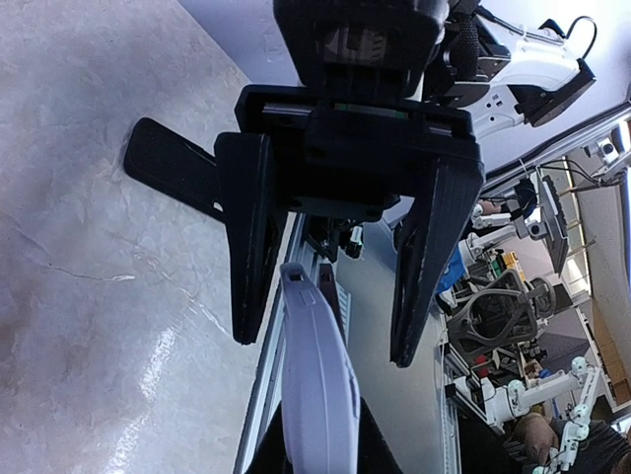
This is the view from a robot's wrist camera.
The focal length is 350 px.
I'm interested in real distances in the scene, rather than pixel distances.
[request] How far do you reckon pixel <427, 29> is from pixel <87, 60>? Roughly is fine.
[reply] Around 368 mm.
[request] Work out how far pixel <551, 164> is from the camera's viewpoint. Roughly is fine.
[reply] Around 655 mm.
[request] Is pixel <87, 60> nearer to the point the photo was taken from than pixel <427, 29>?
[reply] No
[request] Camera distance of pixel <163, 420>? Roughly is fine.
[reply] About 211 mm.
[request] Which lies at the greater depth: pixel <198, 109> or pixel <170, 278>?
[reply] Pixel <198, 109>, it's more distant.
